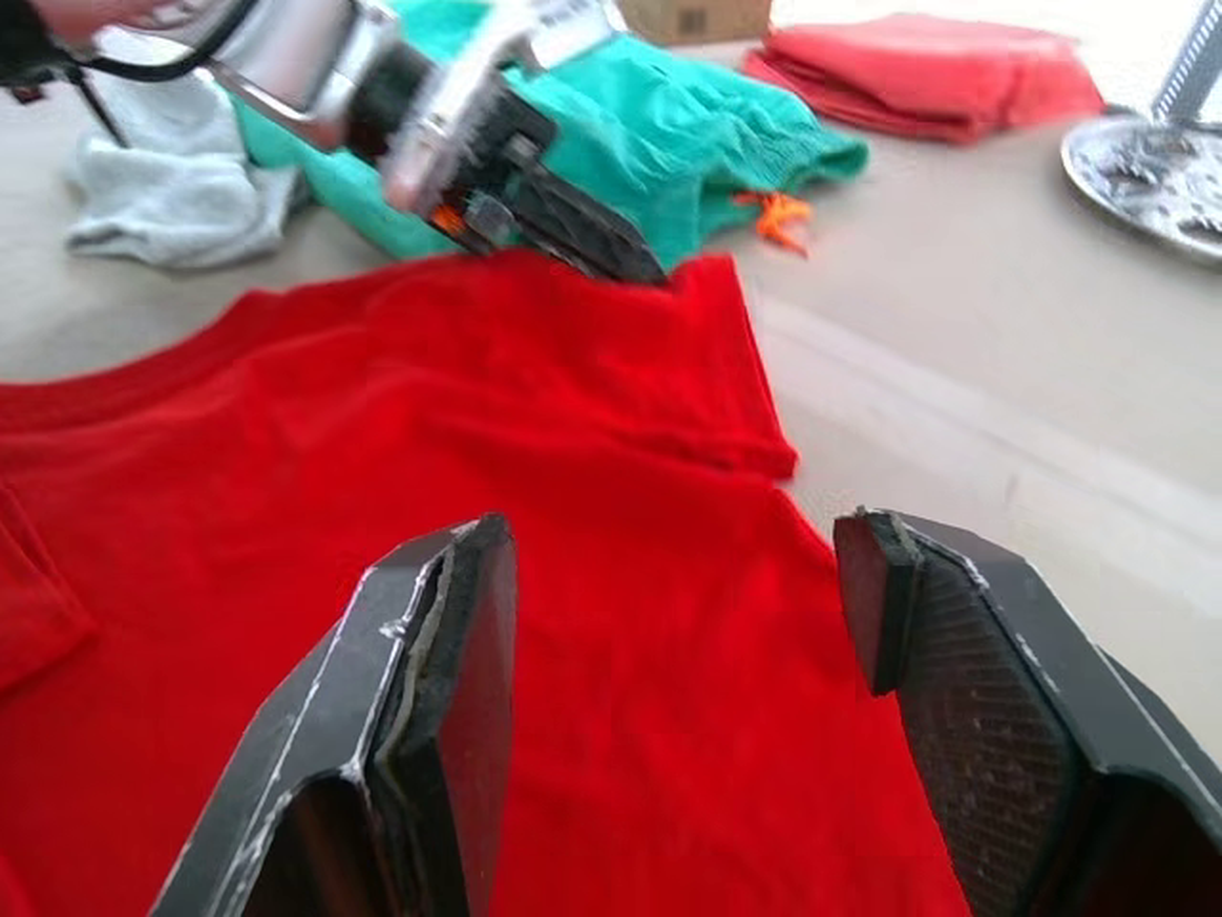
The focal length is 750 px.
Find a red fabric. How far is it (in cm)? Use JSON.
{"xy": [927, 77], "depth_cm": 47.7}
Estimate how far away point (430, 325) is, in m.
0.303
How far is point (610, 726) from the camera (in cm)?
19.0
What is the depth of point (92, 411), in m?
0.276
